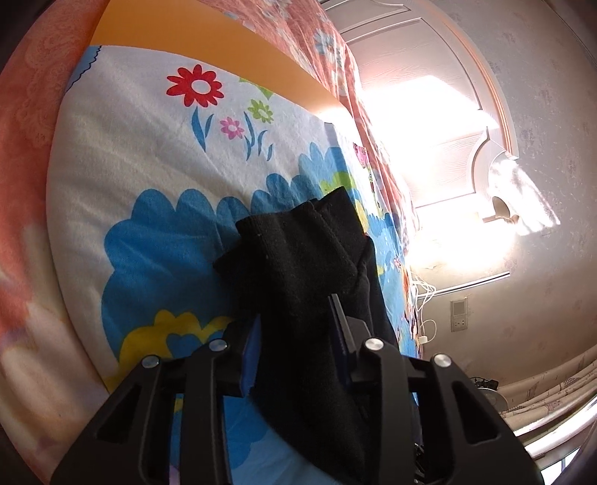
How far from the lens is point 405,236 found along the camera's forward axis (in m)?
0.614

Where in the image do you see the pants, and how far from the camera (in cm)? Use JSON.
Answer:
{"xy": [299, 261], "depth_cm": 13.2}

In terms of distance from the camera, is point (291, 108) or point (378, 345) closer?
point (378, 345)

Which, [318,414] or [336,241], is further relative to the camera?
[336,241]

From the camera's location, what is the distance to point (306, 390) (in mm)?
109

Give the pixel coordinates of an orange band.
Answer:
(194, 41)

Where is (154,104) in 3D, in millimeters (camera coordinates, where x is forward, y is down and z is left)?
(84, -72, 73)

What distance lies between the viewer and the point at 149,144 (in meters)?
0.084

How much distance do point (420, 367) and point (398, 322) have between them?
0.342 meters

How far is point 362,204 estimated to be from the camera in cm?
38.1

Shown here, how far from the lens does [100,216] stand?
0.064 meters

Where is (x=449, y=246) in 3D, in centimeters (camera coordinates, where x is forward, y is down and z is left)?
(81.5, 0.2, -64.1)

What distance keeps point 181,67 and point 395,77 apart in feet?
3.299

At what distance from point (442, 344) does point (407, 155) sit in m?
0.914

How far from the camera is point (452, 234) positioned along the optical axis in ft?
2.615

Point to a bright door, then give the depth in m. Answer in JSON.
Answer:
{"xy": [429, 112], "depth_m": 0.701}

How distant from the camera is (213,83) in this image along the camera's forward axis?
0.386ft

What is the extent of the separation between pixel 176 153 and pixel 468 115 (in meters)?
1.032

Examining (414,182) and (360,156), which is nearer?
(360,156)

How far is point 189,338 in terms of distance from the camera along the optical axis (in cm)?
8.9
